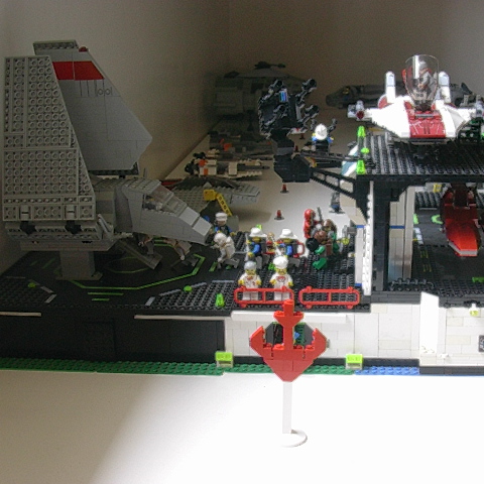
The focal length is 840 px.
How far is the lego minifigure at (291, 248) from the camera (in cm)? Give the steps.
Edge pixels: (289, 229), (289, 265)
Physical size ~ 4.1 cm
Size in the image = 265 - 229 = 36 px
Distance from the camera = focal length * physical size / size in the image = 840 * 4.1 / 36 = 95.7 cm
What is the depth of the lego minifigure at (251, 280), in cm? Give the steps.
Edge pixels: (249, 260), (249, 300)
Physical size ~ 4.0 cm
Size in the image = 300 - 260 = 40 px
Distance from the camera = focal length * physical size / size in the image = 840 * 4.0 / 40 = 84.0 cm
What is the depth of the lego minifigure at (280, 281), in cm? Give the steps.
Edge pixels: (276, 256), (286, 299)
Physical size ~ 4.4 cm
Size in the image = sqrt((286 - 276)**2 + (299 - 256)**2) = 44 px
Distance from the camera = focal length * physical size / size in the image = 840 * 4.4 / 44 = 84.0 cm
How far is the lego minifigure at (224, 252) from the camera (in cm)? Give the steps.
Edge pixels: (222, 232), (228, 265)
Physical size ~ 3.8 cm
Size in the image = sqrt((228 - 222)**2 + (265 - 232)**2) = 34 px
Distance from the camera = focal length * physical size / size in the image = 840 * 3.8 / 34 = 93.9 cm
